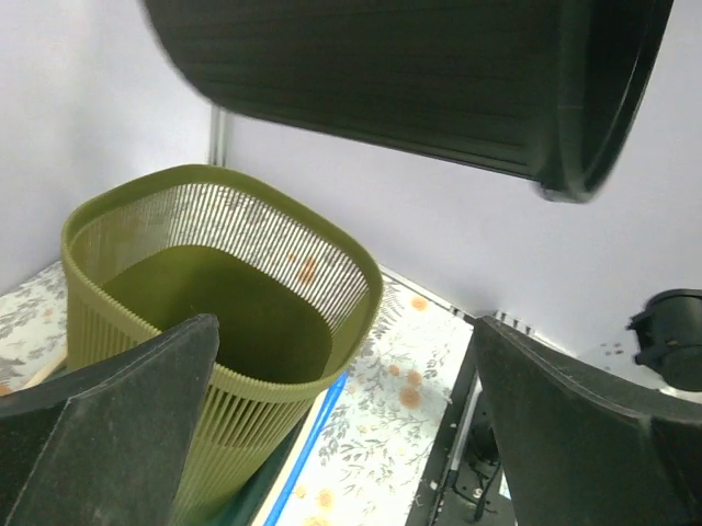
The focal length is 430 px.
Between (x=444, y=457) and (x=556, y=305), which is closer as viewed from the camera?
(x=444, y=457)

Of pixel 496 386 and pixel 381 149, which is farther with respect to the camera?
pixel 381 149

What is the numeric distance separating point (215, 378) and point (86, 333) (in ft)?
0.38

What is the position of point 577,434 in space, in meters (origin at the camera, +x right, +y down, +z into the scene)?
(0.044, 0.032, 0.082)

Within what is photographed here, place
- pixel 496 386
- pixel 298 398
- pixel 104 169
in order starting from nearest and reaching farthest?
pixel 496 386
pixel 298 398
pixel 104 169

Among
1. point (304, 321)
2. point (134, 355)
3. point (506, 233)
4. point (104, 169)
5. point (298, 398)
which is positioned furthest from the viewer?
point (506, 233)

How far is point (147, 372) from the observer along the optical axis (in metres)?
0.10

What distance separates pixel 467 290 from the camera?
3.102 feet

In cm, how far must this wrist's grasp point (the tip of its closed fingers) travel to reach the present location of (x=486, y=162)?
9.8

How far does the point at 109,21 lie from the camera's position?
59.7cm

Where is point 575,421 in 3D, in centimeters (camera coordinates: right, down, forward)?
(4.4, 3.0, 8.3)

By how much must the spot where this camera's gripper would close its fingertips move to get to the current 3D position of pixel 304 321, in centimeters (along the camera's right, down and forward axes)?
(-5.6, 4.5, 37.0)

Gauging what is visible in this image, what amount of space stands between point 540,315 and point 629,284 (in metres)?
0.18

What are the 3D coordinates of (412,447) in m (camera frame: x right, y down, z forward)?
(0.096, 0.288, 0.686)

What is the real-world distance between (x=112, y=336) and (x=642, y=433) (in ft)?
1.04

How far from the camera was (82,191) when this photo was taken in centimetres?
70.6

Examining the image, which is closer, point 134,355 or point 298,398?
point 134,355

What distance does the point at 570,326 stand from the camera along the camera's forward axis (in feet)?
2.91

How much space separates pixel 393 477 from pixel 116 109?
730 millimetres

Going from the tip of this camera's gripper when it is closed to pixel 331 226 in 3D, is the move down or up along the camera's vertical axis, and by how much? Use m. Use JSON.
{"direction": "up", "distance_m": 0.066}

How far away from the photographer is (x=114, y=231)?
0.38m

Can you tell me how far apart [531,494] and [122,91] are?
78.6 cm

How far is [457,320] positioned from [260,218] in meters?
0.55

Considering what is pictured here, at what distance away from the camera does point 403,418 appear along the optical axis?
0.71 metres

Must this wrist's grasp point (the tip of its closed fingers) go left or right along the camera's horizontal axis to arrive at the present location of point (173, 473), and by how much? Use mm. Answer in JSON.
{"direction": "left", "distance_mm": 45}

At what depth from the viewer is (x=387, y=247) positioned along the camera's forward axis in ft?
3.17

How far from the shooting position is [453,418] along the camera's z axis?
2.441 ft
